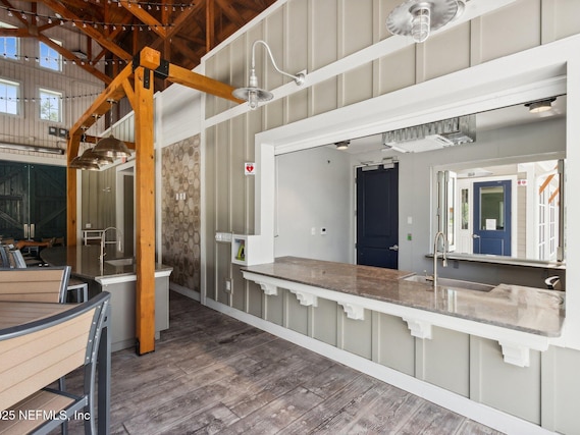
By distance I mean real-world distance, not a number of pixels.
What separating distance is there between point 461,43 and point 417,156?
2.74 meters

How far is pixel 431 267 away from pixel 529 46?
334cm

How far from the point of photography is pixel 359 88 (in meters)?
2.54

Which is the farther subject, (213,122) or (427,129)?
(213,122)

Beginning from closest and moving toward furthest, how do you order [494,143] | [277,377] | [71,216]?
1. [277,377]
2. [494,143]
3. [71,216]

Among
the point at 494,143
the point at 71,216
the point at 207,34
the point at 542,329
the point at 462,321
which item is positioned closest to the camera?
the point at 542,329

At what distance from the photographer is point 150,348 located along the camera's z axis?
3.07 m

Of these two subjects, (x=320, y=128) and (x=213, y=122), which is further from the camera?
(x=213, y=122)

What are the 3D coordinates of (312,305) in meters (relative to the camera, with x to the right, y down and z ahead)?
(0.23, 0.86, 3.00)

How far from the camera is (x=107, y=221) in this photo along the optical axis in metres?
8.50

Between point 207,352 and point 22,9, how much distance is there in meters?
9.45

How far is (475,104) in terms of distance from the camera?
2.06m

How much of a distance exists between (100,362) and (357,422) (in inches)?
62.2

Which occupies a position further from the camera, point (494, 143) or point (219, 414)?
point (494, 143)

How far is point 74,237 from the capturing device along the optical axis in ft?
20.8

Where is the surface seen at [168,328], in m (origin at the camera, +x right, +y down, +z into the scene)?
(-1.39, 1.29, 3.61)

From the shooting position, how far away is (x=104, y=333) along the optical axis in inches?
63.1

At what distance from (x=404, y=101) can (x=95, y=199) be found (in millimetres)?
9386

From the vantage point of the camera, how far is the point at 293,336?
10.7 ft

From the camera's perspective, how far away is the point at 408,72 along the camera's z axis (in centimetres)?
222

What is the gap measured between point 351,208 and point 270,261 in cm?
258

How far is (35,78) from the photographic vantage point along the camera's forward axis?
7.93 meters

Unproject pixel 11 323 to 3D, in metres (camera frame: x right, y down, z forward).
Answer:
(-1.39, 0.53, 1.60)
